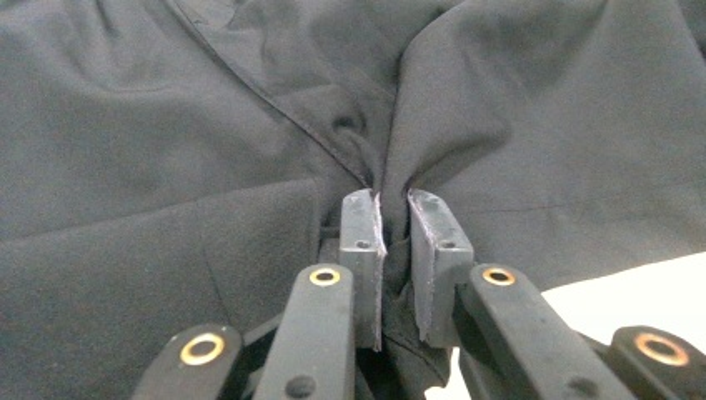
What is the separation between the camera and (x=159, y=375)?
0.052 m

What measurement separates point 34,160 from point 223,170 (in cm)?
5.3

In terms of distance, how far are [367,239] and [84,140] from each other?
8.9cm

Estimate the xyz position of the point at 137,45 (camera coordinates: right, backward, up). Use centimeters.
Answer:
(-8.1, -13.4, 5.8)

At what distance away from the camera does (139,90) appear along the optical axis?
4.62 inches

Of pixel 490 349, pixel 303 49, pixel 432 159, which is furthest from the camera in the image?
pixel 303 49

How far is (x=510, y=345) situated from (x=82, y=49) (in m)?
0.159

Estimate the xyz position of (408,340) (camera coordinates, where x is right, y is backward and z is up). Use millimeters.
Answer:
(13, -85, -33)

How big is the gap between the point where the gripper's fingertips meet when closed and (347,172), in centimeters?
2.0

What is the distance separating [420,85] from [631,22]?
110 millimetres

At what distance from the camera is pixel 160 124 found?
110mm

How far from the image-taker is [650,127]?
0.470 feet

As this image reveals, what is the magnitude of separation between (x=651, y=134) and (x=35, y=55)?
22.2cm

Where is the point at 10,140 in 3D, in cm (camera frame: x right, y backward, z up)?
(-10.1, -10.5, 1.7)

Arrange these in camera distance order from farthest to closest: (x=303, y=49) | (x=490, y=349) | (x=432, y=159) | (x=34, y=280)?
(x=303, y=49), (x=432, y=159), (x=34, y=280), (x=490, y=349)

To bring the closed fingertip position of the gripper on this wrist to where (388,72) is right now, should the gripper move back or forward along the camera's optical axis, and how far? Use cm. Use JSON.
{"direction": "forward", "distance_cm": 2.9}

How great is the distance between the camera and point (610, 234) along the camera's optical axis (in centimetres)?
11.7

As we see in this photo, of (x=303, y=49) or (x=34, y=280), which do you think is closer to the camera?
(x=34, y=280)

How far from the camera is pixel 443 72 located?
0.129m

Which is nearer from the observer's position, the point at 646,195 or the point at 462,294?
the point at 462,294

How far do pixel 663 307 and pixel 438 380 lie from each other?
69 mm

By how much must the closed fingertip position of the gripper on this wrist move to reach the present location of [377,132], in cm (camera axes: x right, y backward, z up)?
(-0.1, -1.2, 3.1)

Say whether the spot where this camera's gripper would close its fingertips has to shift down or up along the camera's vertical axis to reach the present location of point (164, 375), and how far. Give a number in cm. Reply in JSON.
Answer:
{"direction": "down", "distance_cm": 1.8}

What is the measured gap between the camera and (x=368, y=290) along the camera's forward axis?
78mm

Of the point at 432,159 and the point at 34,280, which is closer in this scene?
the point at 34,280

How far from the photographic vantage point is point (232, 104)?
12.1 cm

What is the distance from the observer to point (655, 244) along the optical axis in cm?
11.6
